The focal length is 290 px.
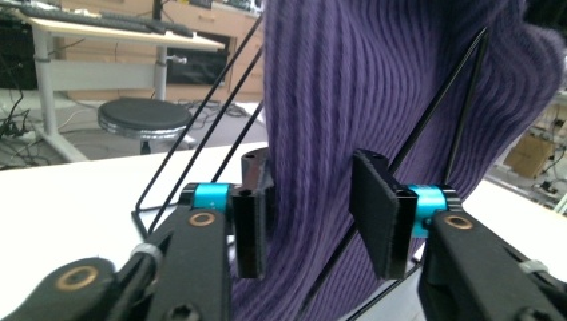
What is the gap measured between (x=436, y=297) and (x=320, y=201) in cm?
4.4

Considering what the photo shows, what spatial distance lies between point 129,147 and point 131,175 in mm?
1586

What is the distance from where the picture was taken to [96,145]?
1610mm

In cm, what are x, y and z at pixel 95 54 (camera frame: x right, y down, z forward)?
(-128.8, -72.5, 196.8)

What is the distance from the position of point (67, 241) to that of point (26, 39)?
2.442m

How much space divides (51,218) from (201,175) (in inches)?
5.54

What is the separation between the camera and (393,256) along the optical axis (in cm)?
7.8

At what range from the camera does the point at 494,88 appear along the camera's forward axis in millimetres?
148

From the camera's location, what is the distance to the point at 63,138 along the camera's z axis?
149.0cm

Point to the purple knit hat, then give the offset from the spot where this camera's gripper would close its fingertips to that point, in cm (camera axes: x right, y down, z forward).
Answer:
(347, 100), offset (1.5, -3.1, 0.0)

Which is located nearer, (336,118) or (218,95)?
(336,118)

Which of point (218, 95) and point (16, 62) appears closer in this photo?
point (16, 62)

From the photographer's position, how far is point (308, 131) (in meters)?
0.095

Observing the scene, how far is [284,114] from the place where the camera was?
91 millimetres

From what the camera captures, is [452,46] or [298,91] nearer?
[298,91]

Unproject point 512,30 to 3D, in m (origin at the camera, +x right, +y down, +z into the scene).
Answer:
(0.103, -0.058, 0.129)

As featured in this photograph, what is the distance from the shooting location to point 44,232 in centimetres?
19.8

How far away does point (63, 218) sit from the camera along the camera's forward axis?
0.212 metres
